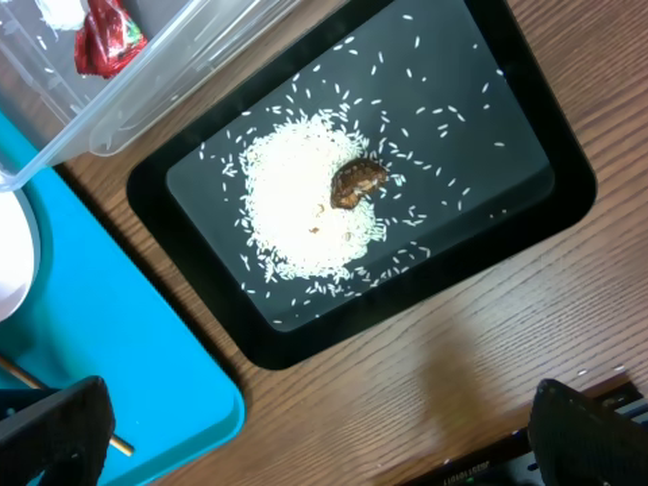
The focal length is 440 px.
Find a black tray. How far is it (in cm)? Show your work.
Position in the image: (509, 153)
Opposite edges: (171, 258), (540, 73)
Apparent size = sqrt((540 - 171)**2 + (258 - 73)**2) = 413 px
Physical size ~ 28.1 cm
Depth = focal length * physical size / apparent size = 440 * 28.1 / 413 = 29.9 cm
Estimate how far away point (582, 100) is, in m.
0.282
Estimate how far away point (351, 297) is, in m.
0.353
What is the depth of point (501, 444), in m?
0.364
